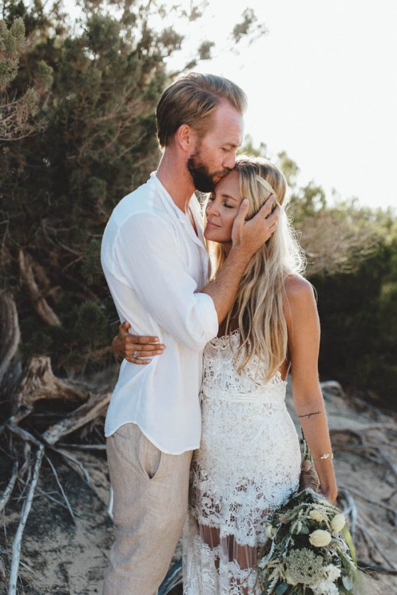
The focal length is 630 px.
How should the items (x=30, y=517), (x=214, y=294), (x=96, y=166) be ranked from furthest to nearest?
(x=96, y=166), (x=30, y=517), (x=214, y=294)

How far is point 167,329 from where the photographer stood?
2295 mm

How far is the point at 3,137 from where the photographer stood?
4.34 meters

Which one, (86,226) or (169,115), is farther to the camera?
(86,226)

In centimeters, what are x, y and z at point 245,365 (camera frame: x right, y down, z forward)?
(19, 27, 252)

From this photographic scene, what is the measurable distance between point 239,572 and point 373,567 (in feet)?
7.11

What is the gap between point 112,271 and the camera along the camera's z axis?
244 cm

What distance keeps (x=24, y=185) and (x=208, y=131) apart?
7.79 ft

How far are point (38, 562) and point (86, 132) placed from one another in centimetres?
288

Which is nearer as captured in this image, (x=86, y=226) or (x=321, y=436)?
(x=321, y=436)

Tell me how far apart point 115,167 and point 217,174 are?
2247 millimetres

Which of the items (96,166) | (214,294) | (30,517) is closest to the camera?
(214,294)

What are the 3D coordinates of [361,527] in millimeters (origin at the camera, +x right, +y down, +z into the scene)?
(1196, 1689, 4613)

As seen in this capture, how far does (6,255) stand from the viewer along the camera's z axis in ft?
15.6

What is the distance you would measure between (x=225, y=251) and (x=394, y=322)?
485cm

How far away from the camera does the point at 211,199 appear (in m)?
2.73

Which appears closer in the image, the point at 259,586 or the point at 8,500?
the point at 259,586

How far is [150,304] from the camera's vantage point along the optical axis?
2295 millimetres

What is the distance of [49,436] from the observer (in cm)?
443

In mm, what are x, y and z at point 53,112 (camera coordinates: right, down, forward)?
(-1038, -1319, 4496)

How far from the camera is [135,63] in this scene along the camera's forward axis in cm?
488

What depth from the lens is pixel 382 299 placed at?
7168 millimetres

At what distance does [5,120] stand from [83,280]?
1601 millimetres
